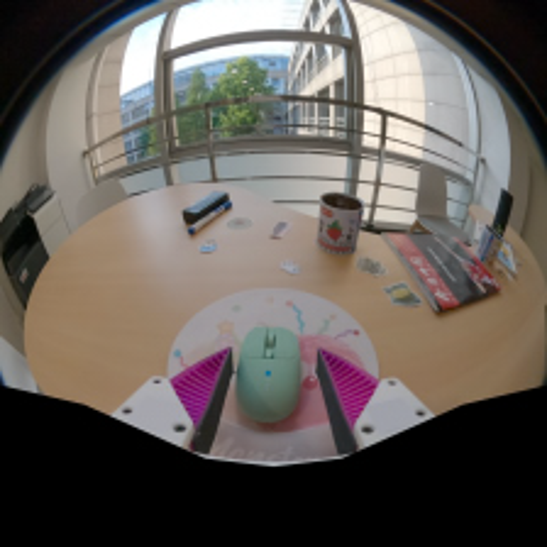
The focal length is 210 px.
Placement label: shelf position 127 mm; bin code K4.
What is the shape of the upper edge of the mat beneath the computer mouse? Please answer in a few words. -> Rounded, like an arc
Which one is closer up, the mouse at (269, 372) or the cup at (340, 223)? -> mouse
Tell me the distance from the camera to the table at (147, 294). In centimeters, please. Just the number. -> 28.6
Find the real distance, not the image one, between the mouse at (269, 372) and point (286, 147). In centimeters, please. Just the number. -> 164.2
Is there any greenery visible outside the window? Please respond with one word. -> Yes
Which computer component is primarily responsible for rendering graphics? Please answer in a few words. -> The graphics processing unit (GPU)
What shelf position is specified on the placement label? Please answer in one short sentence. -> The specified shelf position is 127 mm.
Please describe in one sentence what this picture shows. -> A gripper with magenta ribbed inner surfaces is positioned around a light green computer mouse on a wooden table, with a mug, stickers and other items nearby and a large window behind.
